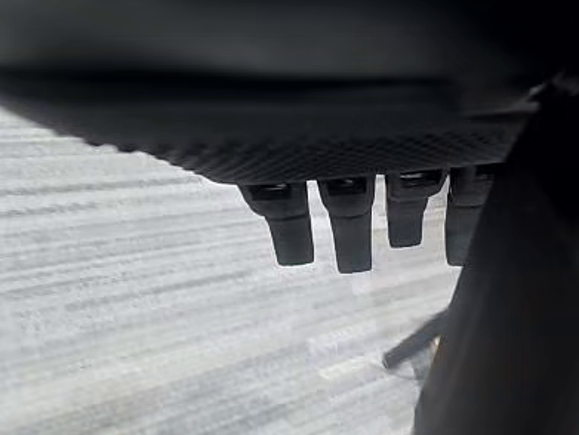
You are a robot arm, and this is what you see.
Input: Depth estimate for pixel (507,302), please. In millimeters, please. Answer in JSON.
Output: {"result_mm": 61}
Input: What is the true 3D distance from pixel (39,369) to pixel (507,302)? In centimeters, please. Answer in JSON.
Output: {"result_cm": 59.1}
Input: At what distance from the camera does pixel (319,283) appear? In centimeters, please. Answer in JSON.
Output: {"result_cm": 67.6}
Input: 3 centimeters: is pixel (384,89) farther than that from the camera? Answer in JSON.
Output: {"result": true}
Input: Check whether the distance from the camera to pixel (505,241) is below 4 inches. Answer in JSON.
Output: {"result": true}
